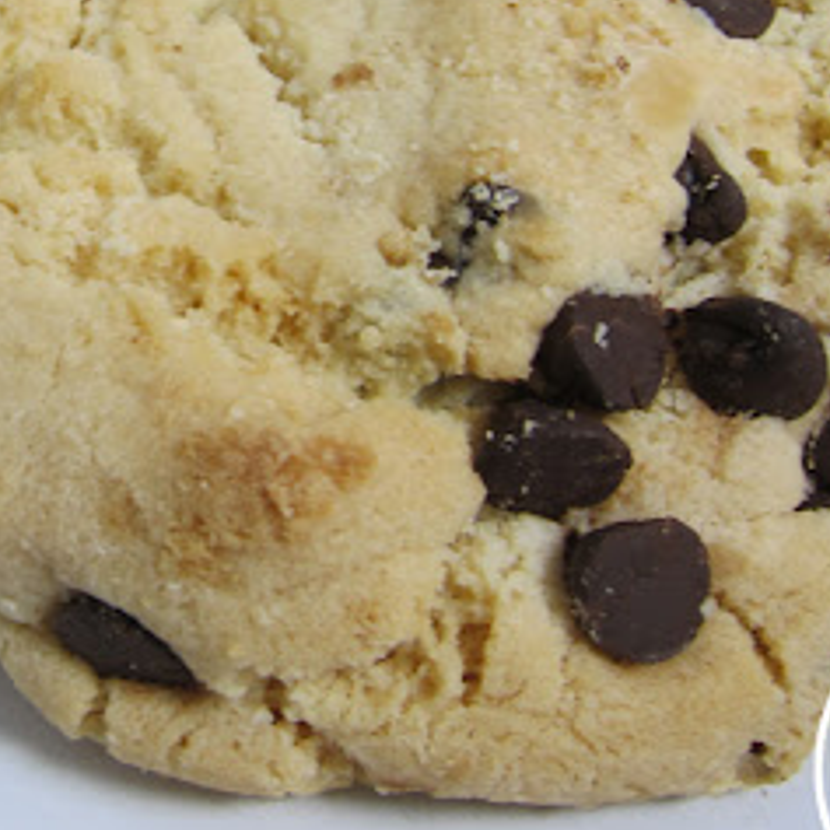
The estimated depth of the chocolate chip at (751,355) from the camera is 0.201 m.
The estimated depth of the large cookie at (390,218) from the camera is 0.205 m.
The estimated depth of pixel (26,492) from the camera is 0.199 m.
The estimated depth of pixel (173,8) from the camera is 0.223 m.
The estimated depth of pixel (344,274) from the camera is 0.202 m.
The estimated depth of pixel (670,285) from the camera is 0.209 m.
